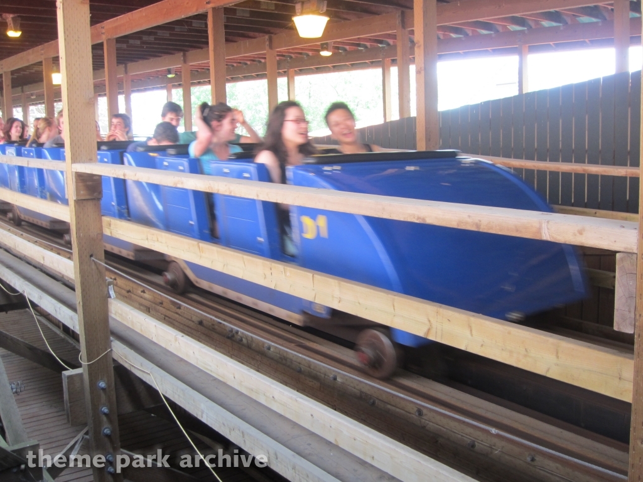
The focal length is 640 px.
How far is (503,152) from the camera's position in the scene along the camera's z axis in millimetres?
6316

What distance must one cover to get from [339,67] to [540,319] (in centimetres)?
1266

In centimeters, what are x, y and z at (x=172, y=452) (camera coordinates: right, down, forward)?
(-108, 154, 468)

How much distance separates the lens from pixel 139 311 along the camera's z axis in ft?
10.5

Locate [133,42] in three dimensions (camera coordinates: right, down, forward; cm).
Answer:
(-333, -351, 1135)

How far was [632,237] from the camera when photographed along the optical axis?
3.56ft

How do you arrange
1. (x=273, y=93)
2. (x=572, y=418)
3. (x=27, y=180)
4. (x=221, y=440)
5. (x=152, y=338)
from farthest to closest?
(x=273, y=93), (x=27, y=180), (x=221, y=440), (x=152, y=338), (x=572, y=418)

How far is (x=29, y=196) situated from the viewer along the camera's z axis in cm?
409

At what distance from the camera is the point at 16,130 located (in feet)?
29.5

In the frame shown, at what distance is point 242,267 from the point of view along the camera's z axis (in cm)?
229

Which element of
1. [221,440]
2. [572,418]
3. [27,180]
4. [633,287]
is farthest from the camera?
[27,180]

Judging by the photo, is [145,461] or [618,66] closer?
[145,461]

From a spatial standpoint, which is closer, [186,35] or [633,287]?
[633,287]

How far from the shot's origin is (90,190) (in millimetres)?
3271

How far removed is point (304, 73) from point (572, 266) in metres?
14.1

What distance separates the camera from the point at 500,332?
1411 mm

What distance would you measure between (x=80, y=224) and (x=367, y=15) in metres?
6.94

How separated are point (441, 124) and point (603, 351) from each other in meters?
6.22

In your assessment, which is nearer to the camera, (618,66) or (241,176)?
(241,176)

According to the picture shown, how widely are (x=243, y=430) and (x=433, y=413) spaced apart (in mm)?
709

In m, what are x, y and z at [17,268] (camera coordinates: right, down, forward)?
(-2.51, 0.23, 5.30)

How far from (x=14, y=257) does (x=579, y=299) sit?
4828 mm

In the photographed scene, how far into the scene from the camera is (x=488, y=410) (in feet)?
7.86
